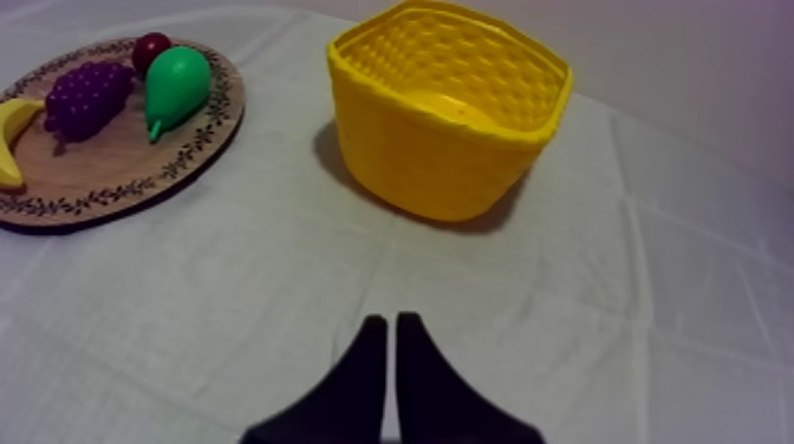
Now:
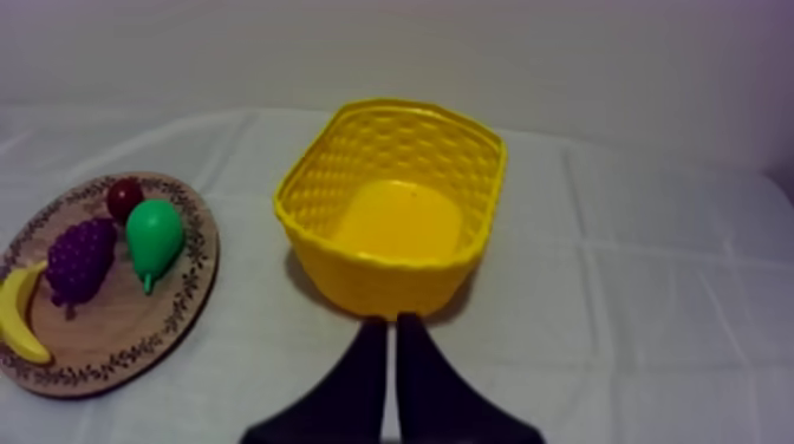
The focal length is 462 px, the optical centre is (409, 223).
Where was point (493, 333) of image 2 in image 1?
[531, 256]
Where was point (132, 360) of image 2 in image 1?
[115, 199]
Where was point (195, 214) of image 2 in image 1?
[225, 79]
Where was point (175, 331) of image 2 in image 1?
[173, 177]
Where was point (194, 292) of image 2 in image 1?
[206, 145]
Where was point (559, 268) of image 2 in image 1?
[603, 214]
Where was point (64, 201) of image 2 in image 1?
[85, 53]
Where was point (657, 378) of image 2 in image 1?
[695, 347]
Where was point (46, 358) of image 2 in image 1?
[18, 183]
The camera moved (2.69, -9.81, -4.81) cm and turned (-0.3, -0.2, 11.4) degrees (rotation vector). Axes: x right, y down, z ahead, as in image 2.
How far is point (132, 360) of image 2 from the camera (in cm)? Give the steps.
Same point in image 1: (115, 199)
Lens distortion: too large to triangulate
Depth ≈ 34.6 cm
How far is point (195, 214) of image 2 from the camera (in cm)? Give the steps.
Same point in image 1: (225, 79)
Lens distortion: too large to triangulate
Depth ≈ 47.3 cm
